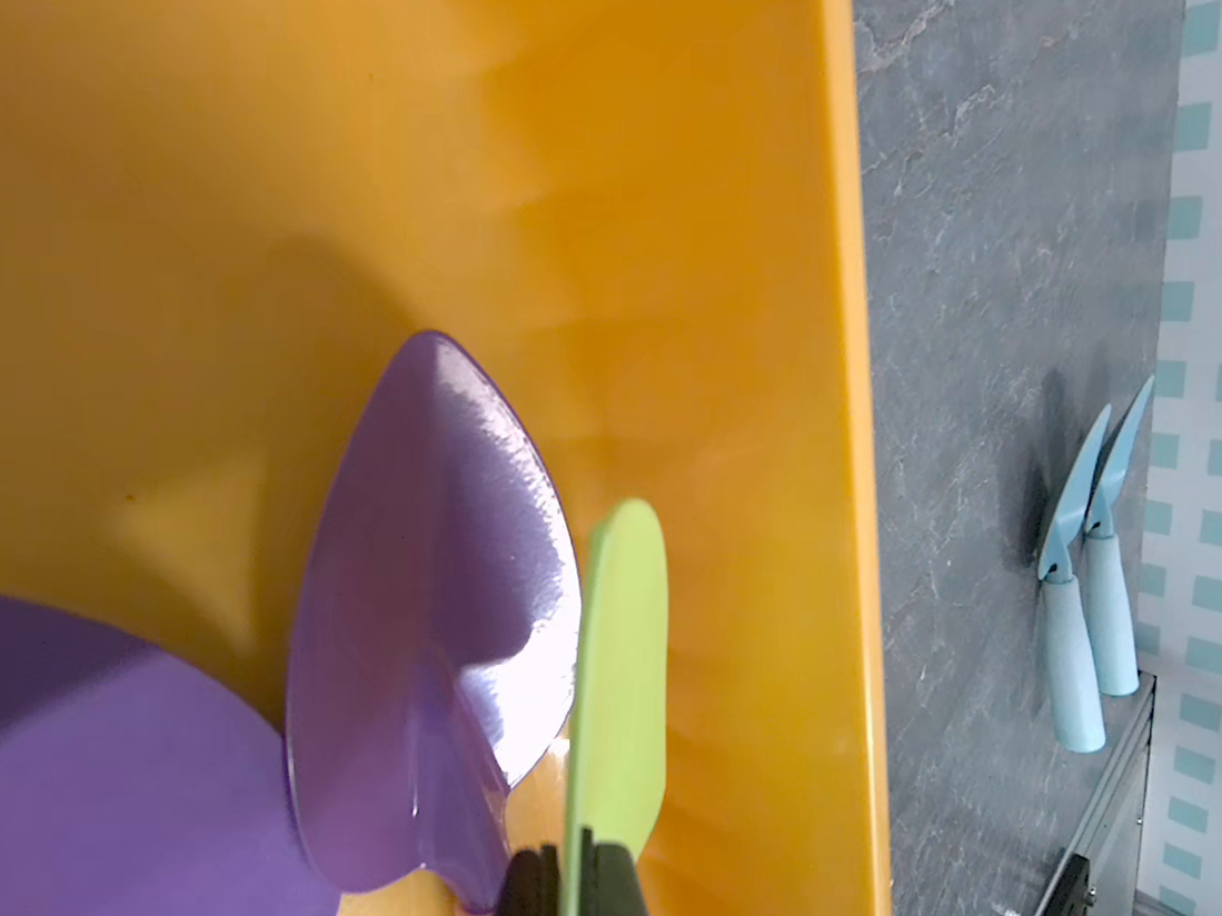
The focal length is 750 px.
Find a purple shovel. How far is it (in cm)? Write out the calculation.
Pixel: (435, 631)
Opposite edges: (397, 879), (482, 370)
Apparent size = √((482 − 397)² + (879 − 370)²) = 516 px
True size ≈ 9.6 cm
Depth = focal length × true size ÷ apparent size = 750 × 9.6 ÷ 516 = 14.0 cm
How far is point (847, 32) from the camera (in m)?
0.10
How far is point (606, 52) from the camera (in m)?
0.12
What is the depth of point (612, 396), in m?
0.15
